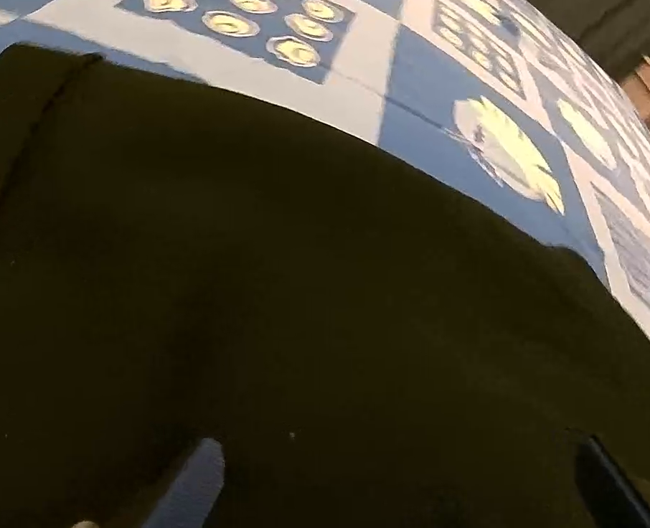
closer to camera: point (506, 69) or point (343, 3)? point (343, 3)
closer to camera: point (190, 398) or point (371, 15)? point (190, 398)
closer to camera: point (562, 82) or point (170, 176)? point (170, 176)
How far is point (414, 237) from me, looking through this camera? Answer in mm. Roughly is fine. 175
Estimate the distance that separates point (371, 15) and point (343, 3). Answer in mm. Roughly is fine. 31
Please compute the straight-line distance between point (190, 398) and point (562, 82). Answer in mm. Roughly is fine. 817
